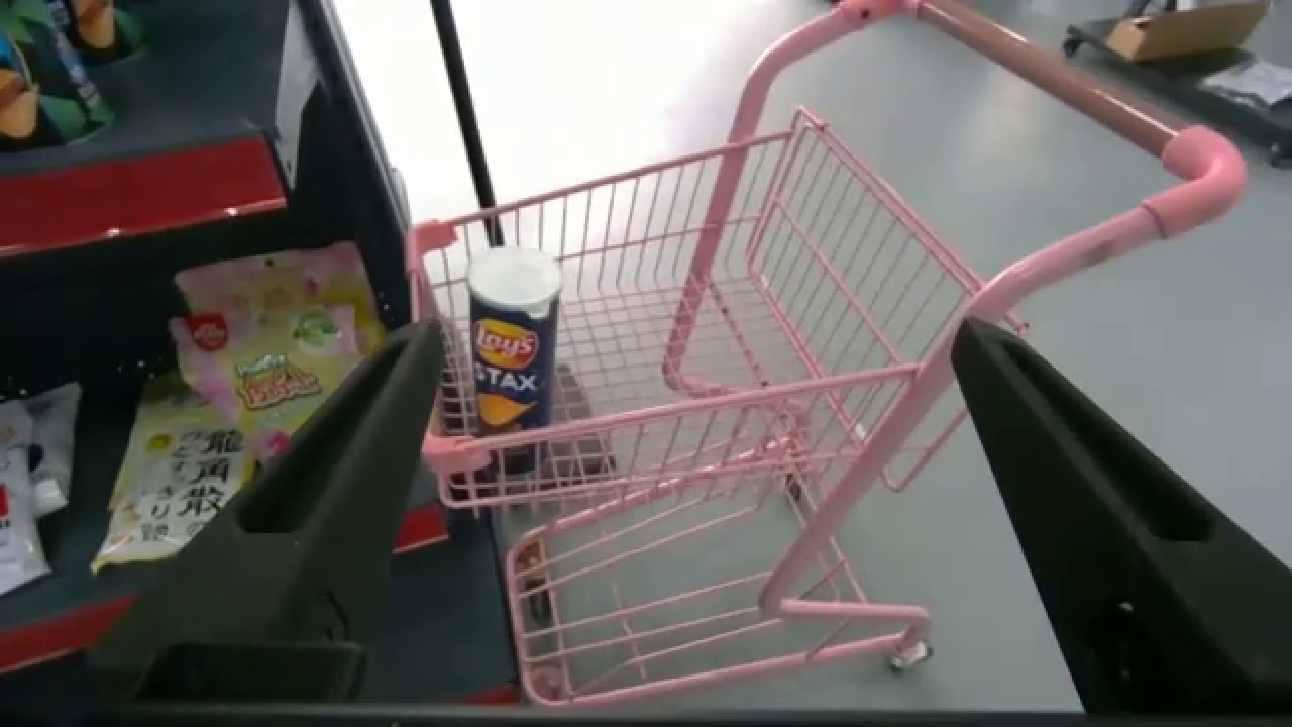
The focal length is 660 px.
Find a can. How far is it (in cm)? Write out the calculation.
Pixel: (513, 273)
Edges: (471, 341), (556, 341)
Size in the image = 556 - 471 = 85 px
Physical size ≈ 6.2 cm
Distance from the camera = focal length · physical size / size in the image = 660 · 6.2 / 85 = 48.1 cm
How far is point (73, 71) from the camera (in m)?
0.373
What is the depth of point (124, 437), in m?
0.757
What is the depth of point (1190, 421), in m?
1.506
